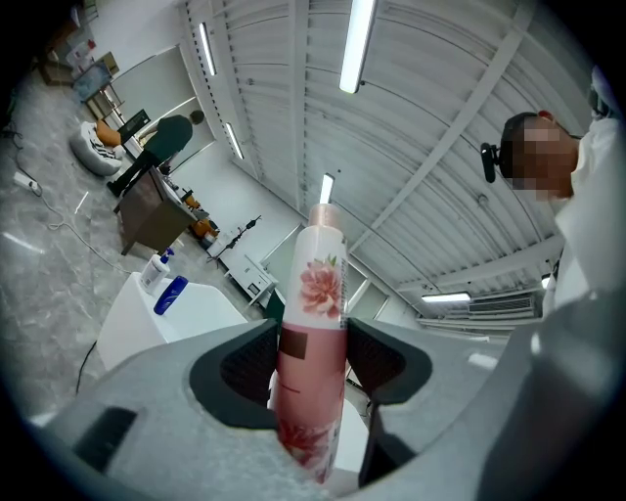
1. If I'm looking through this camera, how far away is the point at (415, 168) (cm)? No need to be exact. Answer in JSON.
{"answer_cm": 150}
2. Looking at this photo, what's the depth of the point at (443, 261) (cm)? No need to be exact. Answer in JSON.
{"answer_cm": 212}
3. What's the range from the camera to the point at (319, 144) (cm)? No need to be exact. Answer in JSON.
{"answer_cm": 222}
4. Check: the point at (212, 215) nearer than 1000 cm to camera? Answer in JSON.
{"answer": true}
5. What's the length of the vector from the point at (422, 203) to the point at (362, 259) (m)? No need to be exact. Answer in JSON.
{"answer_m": 2.46}
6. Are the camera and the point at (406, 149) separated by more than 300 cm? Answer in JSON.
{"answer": false}
